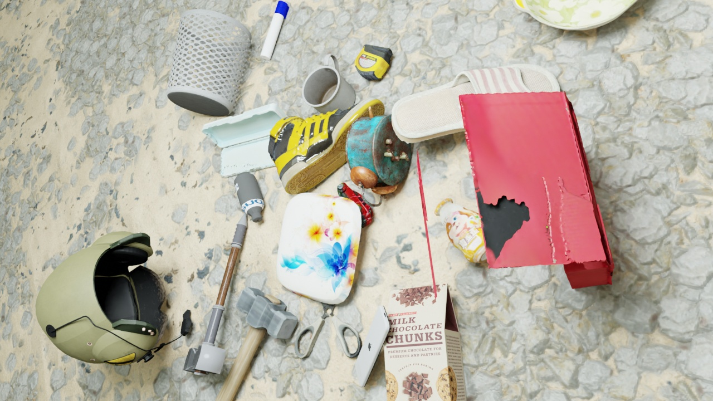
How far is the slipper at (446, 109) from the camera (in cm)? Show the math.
Opposite edges: (394, 131), (544, 68)
Real size parallel to the image plane ≈ 25.4 cm
Apparent size = √((544 − 394)² + (131 − 68)²) = 163 px
Focal length ≈ 510 px
Distance from the camera = focal length × real size ÷ apparent size = 510 × 25.4 ÷ 163 = 79.5 cm
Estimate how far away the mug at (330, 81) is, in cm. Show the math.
Opposite edges: (326, 55), (354, 104)
Real size parallel to the image plane ≈ 10.9 cm
Apparent size = √((354 − 326)² + (104 − 55)²) = 56 px
Distance from the camera = focal length × real size ÷ apparent size = 510 × 10.9 ÷ 56 = 99.3 cm
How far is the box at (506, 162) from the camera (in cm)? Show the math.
Opposite edges: (515, 64), (573, 288)
Real size parallel to the image plane ≈ 26.8 cm
Apparent size = √((573 − 515)² + (288 − 64)²) = 231 px
Distance from the camera = focal length × real size ÷ apparent size = 510 × 26.8 ÷ 231 = 59.2 cm
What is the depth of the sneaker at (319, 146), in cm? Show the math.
Opposite edges: (271, 159), (384, 110)
Real size parallel to the image plane ≈ 23.0 cm
Apparent size = √((384 − 271)² + (159 − 110)²) = 123 px
Distance from the camera = focal length × real size ÷ apparent size = 510 × 23.0 ÷ 123 = 95.4 cm
